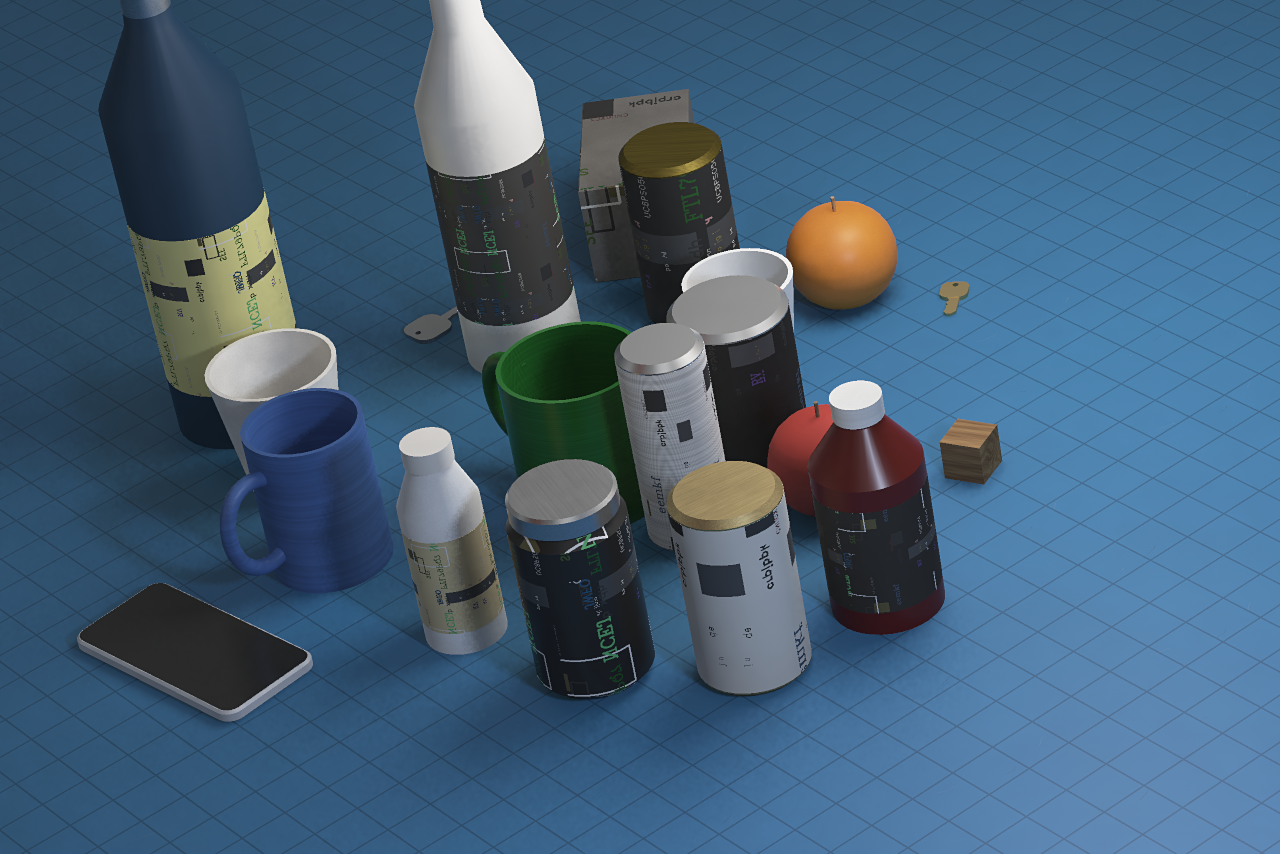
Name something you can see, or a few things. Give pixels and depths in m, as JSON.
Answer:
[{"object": "can", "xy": [675, 206], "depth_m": 2.863}]

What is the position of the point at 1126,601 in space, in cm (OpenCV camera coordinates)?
(27.7, 9.9, 259.9)

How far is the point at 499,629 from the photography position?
266.5 centimetres

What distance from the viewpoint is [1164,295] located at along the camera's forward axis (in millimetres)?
2865

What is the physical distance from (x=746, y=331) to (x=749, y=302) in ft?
0.101

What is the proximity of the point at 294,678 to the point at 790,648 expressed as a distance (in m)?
0.302

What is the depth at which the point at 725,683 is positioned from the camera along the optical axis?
257.6 cm

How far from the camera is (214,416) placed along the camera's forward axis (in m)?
2.878

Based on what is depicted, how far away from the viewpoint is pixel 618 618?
2573 millimetres

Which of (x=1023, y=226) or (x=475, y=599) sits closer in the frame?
(x=475, y=599)

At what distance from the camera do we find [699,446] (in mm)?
2670

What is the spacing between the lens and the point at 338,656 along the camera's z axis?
2.679 metres

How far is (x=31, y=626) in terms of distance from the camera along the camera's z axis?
2758 mm

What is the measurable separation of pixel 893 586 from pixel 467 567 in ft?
0.810

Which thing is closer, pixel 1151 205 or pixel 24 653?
pixel 24 653

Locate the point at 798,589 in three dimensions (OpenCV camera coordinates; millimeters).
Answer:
(89, 91, 2567)

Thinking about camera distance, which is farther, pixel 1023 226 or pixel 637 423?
pixel 1023 226

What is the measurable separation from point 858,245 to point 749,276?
0.142 metres
